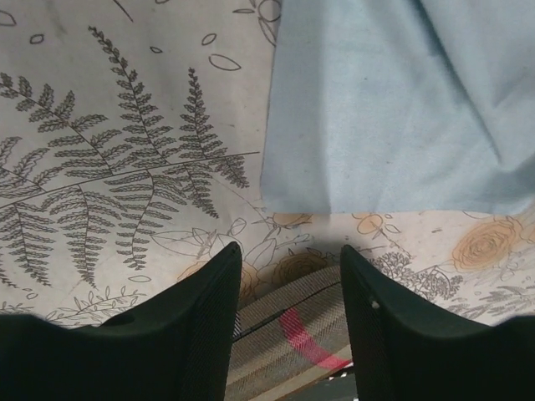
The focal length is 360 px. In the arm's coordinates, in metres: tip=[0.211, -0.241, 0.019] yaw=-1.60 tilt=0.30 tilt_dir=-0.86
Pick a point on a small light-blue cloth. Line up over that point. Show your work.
Small light-blue cloth: at (424, 121)
Spot straight below the gripper: (284, 226)
Error right in the image ~ 0.056 m
Error up in the image ~ 0.046 m
Image right, in the arm's axes = (cos(yaw), sin(yaw)) = (cos(-1.60), sin(-1.60)) = (-0.029, -1.000)
Image up, in the arm's axes = (-sin(yaw), cos(yaw)) = (1.000, -0.029)
Move = error right * image right + error up * image up = 0.056 * (-0.029, -1.000) + 0.046 * (1.000, -0.029) = (0.044, -0.057) m
Goal = tip + move = (0.211, -0.241) + (0.044, -0.057) = (0.255, -0.298) m
Distance to move = sqrt(0.044**2 + (-0.057)**2) = 0.072 m
Lined up to begin with (within 0.02 m)? 0.072 >= 0.02, so no
